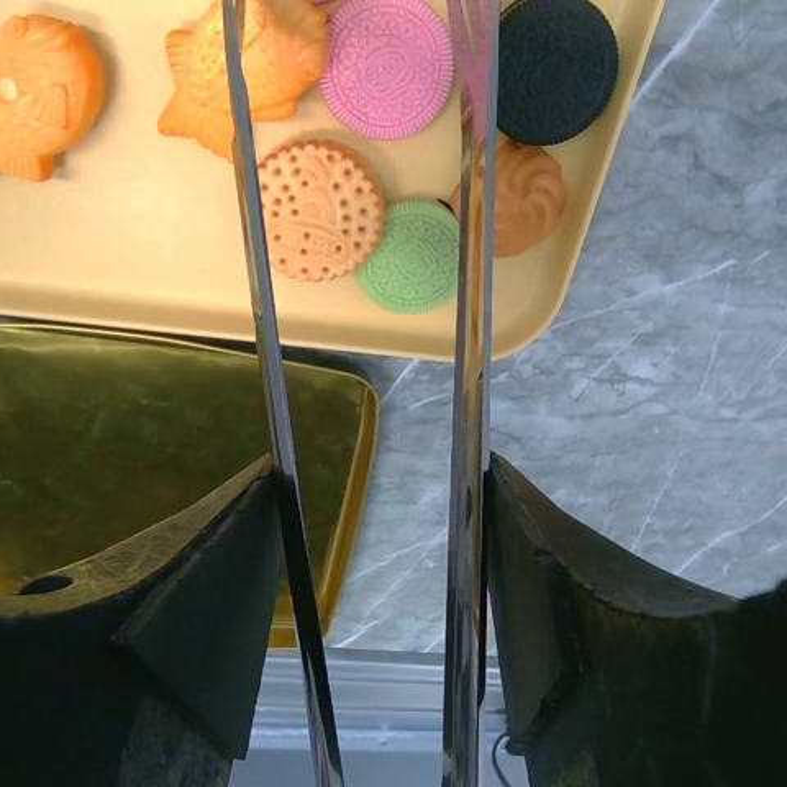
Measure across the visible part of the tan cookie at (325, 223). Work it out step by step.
Actual span ≈ 4.5 cm
Opposite edges: (315, 142), (333, 277)
Span in the image = √((333 - 315)² + (277 - 142)²) = 136 px
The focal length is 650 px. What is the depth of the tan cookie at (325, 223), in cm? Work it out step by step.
Depth = focal length × actual span / span in the image = 650 × 4.5 / 136 = 21.5 cm
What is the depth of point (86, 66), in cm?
18.8
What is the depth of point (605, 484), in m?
0.329
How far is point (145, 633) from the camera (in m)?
0.069
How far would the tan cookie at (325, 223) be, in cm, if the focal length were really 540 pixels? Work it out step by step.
Depth = focal length × actual span / span in the image = 540 × 4.5 / 136 = 17.9 cm
